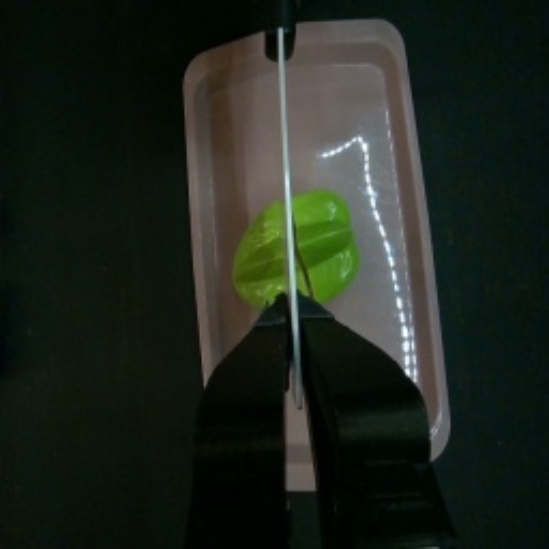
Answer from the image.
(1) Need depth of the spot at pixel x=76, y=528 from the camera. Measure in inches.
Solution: It's about 8.8 inches away.
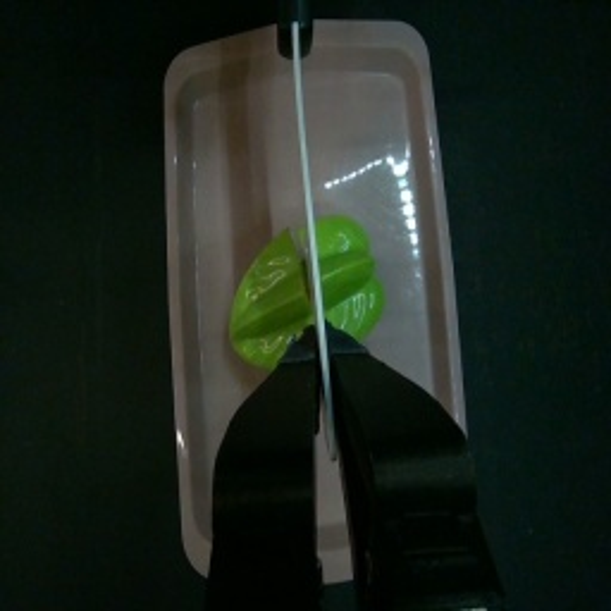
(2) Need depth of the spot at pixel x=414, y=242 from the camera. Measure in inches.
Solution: It's about 8.4 inches away.
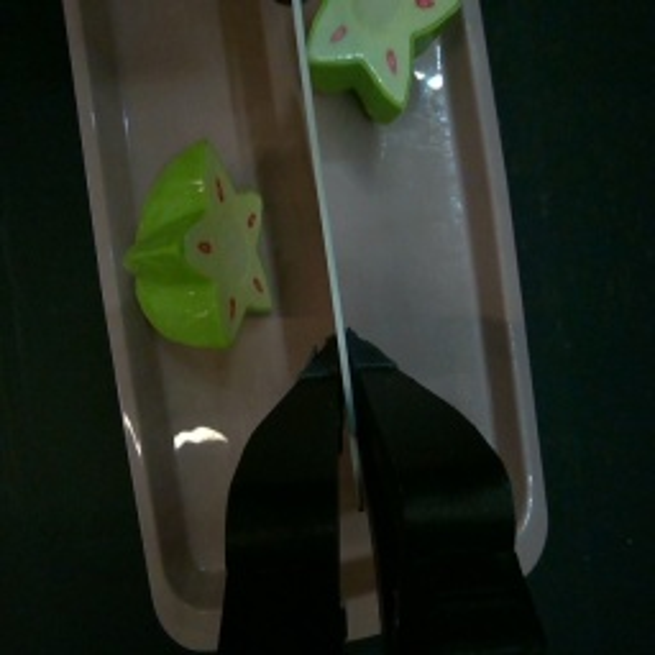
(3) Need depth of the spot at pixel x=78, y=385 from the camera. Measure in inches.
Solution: It's about 6.4 inches away.
